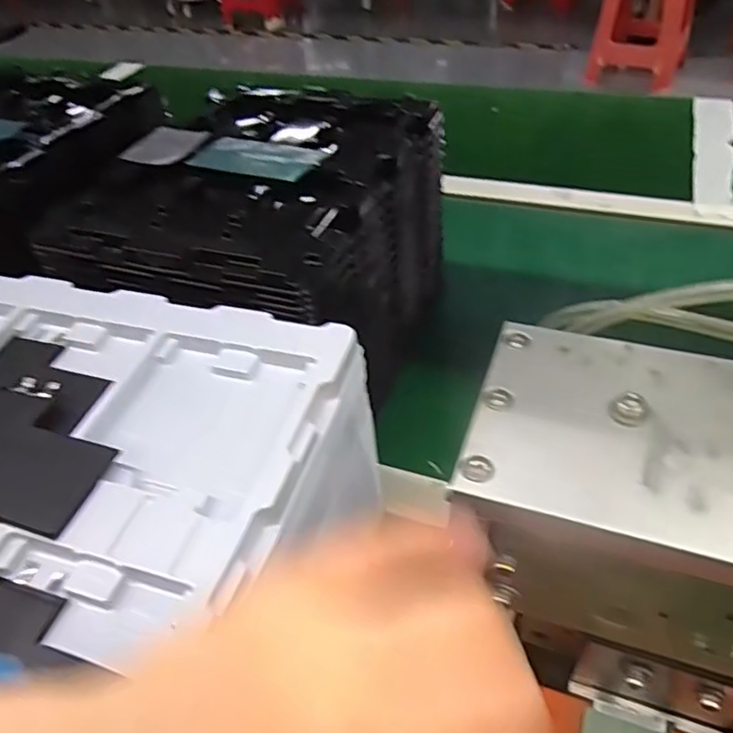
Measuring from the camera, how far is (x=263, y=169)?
46.7cm

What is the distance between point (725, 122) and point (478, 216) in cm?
41.4

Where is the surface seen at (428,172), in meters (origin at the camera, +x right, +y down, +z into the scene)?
(0.053, -0.166, 0.540)

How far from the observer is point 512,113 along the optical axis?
905mm

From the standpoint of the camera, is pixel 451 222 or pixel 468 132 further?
pixel 468 132

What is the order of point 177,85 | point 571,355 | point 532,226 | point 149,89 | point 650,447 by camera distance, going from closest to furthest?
point 650,447 < point 571,355 < point 149,89 < point 532,226 < point 177,85

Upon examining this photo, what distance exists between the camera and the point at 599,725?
0.837ft

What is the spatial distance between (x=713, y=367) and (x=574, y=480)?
0.228ft

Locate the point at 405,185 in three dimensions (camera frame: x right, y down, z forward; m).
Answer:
(0.030, -0.140, 0.489)

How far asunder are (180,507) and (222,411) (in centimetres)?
9.2

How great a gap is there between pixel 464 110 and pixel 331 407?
0.724m

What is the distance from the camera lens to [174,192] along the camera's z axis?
1.514 ft

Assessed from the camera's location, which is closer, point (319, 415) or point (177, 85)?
point (319, 415)

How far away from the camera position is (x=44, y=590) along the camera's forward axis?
0.265 meters

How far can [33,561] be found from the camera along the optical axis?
27.3 centimetres

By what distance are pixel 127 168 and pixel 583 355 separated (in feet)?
1.268

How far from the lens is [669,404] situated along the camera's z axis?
206mm

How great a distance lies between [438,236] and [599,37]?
239.6 centimetres

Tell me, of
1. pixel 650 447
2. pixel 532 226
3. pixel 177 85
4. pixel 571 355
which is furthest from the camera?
pixel 177 85

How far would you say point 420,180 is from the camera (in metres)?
0.527

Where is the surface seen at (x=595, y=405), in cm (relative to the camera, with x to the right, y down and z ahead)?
(7.6, 1.3, 21.0)

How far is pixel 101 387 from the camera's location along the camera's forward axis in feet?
1.060

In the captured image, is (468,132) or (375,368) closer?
(375,368)
